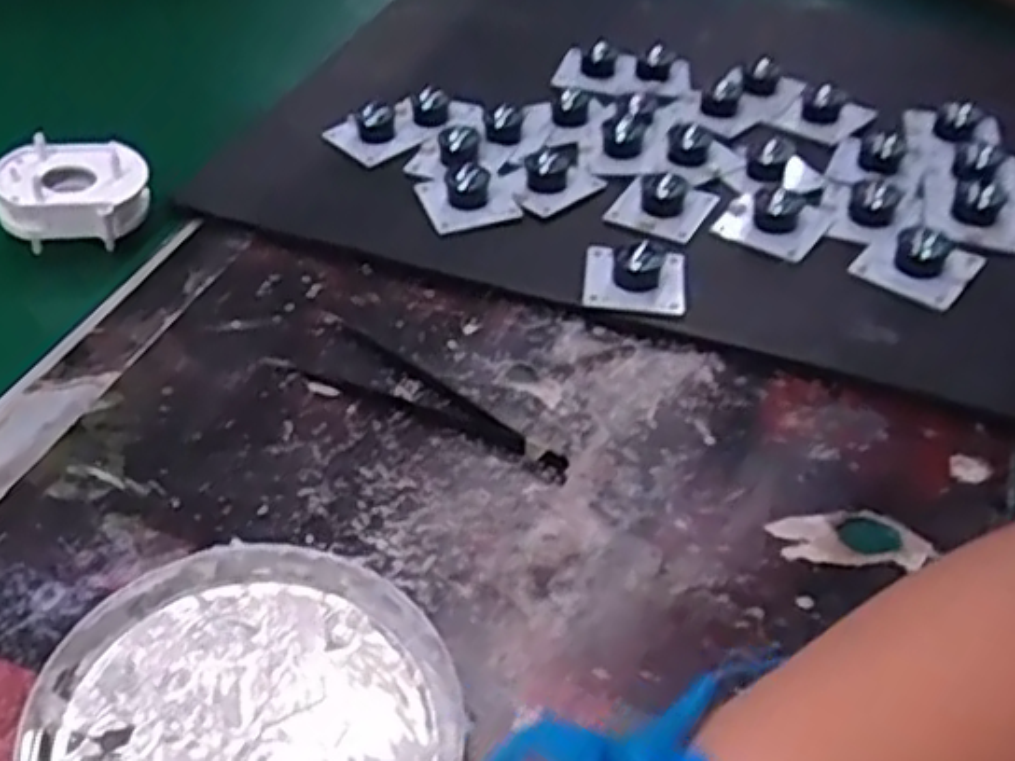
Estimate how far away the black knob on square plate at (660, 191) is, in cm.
51.8
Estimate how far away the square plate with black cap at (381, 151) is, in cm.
58.1
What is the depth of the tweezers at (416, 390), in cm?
44.0
